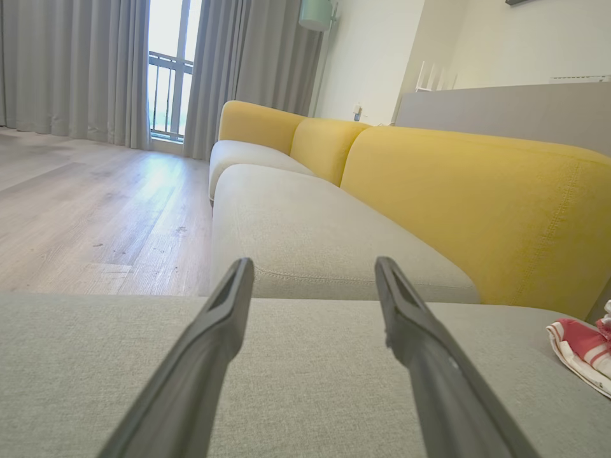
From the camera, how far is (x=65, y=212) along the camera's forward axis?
4.526ft

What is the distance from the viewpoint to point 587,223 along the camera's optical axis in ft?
2.054

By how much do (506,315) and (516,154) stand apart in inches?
17.62

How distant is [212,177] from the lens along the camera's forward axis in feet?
5.542

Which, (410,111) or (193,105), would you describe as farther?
(193,105)

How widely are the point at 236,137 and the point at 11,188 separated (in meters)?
1.527

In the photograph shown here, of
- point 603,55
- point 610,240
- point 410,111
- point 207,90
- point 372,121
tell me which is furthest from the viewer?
point 207,90

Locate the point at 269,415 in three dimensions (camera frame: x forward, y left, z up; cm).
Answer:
(20.8, 2.5, -12.8)

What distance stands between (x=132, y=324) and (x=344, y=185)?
4.654 feet

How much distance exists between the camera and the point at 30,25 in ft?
8.759

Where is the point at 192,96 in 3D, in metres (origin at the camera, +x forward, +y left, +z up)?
(3.219, 1.142, 1.345)

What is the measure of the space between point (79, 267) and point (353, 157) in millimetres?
1219

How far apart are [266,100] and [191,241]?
2.458 m

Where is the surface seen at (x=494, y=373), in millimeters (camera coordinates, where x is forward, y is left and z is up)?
(303, -193, -147)

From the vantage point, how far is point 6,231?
111.3 centimetres

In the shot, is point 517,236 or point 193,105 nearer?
point 517,236

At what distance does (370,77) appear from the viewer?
7.125ft

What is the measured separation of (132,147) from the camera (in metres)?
3.188

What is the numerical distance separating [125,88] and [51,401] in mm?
3562

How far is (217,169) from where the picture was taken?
1688 mm

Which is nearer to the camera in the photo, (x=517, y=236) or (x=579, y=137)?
(x=517, y=236)

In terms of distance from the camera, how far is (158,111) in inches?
130.87

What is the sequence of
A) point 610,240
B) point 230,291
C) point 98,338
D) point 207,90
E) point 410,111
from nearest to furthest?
point 230,291
point 98,338
point 610,240
point 410,111
point 207,90
